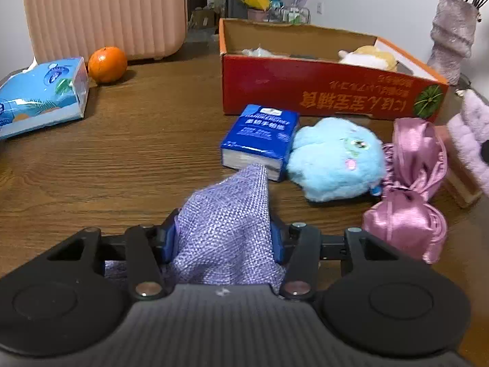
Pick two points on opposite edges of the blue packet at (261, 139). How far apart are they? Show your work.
Physical size ≈ 5.4 cm
Edge pixels: (229, 131), (291, 148)
Size in pixels = √((291 - 229)² + (148 - 131)²) = 64 px
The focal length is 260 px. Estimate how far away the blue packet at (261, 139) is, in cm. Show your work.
Depth = focal length · physical size / size in pixels = 260 · 5.4 / 64 = 21.9 cm
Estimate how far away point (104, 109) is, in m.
0.299
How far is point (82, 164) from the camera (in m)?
0.218
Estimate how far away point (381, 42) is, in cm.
40.5
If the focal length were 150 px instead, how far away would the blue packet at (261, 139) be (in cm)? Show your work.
Depth = focal length · physical size / size in pixels = 150 · 5.4 / 64 = 12.7 cm
